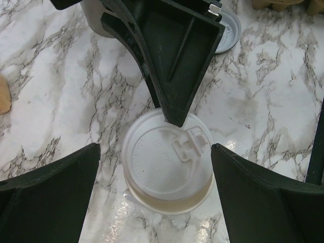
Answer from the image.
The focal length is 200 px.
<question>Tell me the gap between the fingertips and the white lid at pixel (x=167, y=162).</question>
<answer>About 2.8 centimeters.</answer>
